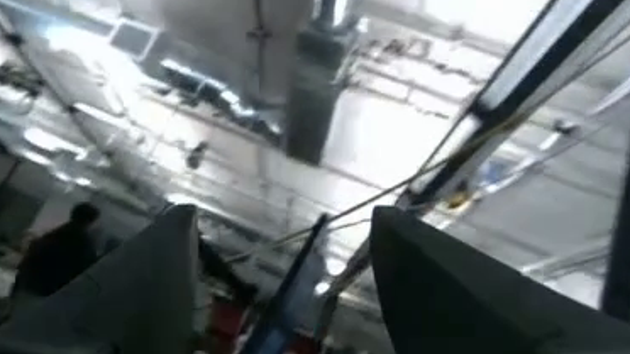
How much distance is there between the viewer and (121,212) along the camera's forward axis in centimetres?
445.6

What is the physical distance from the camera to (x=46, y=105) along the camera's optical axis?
432.2 cm

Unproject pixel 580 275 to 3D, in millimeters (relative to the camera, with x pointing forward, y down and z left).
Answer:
(3808, 614, -1660)

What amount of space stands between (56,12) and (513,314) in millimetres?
3593

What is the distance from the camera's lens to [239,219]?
464.0cm

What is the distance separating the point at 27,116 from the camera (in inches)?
166.60

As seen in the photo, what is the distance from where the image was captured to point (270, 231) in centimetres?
470.6

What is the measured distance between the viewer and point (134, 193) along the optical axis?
4544mm

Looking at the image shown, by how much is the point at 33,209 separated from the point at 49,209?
5.03 inches

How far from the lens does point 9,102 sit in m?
4.19

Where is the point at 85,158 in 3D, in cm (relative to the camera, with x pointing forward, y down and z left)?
(438.0, -14.8, 192.2)

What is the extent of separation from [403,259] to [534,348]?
3.2 centimetres

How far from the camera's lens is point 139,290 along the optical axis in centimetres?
6.9

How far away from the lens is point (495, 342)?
0.229 feet

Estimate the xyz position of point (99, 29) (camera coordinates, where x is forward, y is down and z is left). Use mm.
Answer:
(3143, -895, 1316)

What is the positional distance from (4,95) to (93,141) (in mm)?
815
